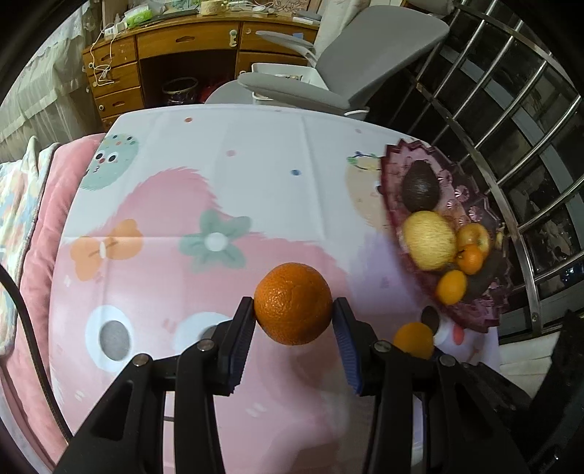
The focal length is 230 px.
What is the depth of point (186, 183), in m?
0.239
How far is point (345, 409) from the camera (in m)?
0.175
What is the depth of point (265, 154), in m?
0.281
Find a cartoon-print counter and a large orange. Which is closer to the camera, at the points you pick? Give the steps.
Cartoon-print counter: pixel (219, 164), depth ≈ 25.9 cm
Large orange: pixel (293, 303), depth ≈ 10.0 cm
Compare the depths: 10.0 < 25.9
Closer to the camera: large orange
